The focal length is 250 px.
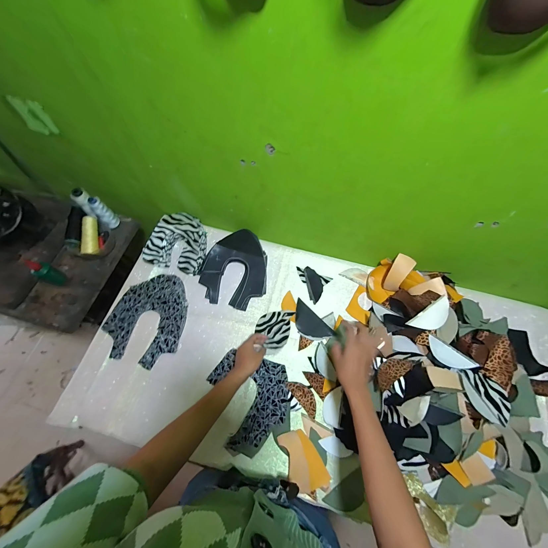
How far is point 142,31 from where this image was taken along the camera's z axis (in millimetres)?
368

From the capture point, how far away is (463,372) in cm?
53.5

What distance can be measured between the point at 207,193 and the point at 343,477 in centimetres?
76.4

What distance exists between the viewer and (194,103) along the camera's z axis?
45.4cm

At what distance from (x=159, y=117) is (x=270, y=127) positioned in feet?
0.77

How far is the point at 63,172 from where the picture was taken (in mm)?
832

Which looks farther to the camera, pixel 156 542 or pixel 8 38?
pixel 8 38

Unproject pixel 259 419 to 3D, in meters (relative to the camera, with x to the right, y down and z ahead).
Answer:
(-0.033, 0.336, 0.575)

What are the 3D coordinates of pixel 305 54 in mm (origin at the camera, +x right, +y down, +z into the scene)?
(43, -300, 340)

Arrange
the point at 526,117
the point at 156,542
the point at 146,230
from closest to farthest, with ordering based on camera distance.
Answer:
1. the point at 156,542
2. the point at 526,117
3. the point at 146,230

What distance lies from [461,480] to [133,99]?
1.02m

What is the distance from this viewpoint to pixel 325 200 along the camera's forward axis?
22.25 inches

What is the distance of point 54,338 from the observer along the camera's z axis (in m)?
1.32

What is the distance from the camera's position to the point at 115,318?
639 mm

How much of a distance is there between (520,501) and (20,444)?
1866mm

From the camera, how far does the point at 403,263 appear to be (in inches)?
26.33

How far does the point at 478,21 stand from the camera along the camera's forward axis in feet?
0.88

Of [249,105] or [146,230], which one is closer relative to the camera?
[249,105]

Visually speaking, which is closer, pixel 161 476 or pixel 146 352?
pixel 161 476

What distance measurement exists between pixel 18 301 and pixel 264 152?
2.500ft

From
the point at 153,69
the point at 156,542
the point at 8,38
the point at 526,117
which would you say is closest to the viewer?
the point at 156,542

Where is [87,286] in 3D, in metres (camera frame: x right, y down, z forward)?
(-0.529, 0.035, 0.706)

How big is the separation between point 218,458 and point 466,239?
2.382ft
